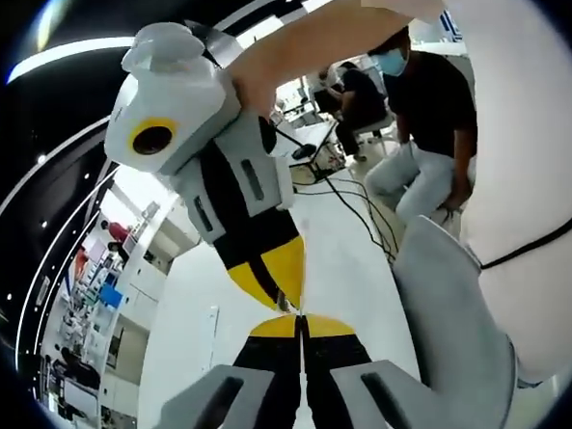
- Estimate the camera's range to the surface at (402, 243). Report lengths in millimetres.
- Seen from the camera, the surface at (402, 243) lies at a depth of 363 mm.
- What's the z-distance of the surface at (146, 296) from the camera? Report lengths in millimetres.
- The depth of the surface at (146, 296) is 1930 mm.
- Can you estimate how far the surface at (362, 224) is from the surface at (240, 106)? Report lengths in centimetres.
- The distance separating the surface at (240, 106) and the surface at (362, 224) is roughly 51.7 cm.
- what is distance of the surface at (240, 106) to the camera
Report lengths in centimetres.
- Relative to the camera, the surface at (240, 106) sits at a depth of 11.1 cm.
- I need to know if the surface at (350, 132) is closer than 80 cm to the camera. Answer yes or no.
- No.
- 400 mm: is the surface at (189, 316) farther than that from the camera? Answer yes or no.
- Yes.
